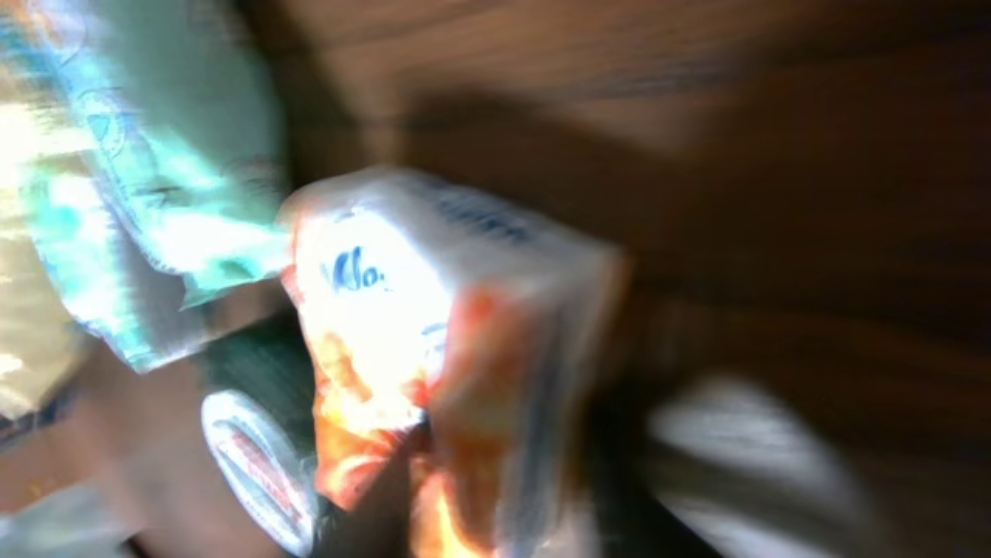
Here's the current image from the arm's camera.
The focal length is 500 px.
(1) In this wrist-cam shot, should you move up or down to point straight at the large crinkled snack bag at 456,293?
Solution: It's up.
(2) What's the depth to the large crinkled snack bag at 456,293? No need to be exact.
Solution: Roughly 0.07 m.
